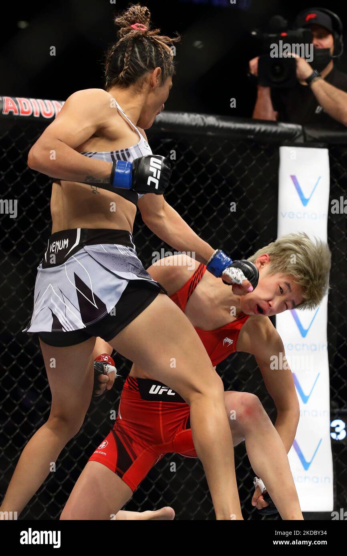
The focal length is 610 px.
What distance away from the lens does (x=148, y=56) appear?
1.56 meters

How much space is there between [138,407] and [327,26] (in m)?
2.26

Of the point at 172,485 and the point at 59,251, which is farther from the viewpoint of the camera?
the point at 172,485

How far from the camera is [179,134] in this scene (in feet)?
8.45

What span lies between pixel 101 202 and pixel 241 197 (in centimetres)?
162

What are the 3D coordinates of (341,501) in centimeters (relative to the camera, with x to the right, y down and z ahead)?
(76, 102, 278)

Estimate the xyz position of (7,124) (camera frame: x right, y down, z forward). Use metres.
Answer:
(-0.61, -0.57, 2.24)

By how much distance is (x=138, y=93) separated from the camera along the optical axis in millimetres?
1577

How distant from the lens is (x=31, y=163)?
1401 mm

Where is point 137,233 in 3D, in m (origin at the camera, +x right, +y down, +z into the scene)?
(-0.16, -0.19, 2.67)

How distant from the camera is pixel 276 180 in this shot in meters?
2.93

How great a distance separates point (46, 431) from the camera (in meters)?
1.64

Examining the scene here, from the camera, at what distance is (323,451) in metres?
2.51

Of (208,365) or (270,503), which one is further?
(270,503)

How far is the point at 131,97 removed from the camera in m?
1.57

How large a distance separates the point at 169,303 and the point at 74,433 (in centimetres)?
52

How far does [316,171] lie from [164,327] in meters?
1.54

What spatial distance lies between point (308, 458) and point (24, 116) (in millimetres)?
1739

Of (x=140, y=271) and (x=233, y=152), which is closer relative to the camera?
(x=140, y=271)

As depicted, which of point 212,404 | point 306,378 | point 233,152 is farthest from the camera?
point 233,152

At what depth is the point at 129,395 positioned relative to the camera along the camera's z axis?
1966 mm

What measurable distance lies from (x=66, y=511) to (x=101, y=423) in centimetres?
96

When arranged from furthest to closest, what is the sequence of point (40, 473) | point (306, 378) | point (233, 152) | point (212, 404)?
point (233, 152)
point (306, 378)
point (40, 473)
point (212, 404)
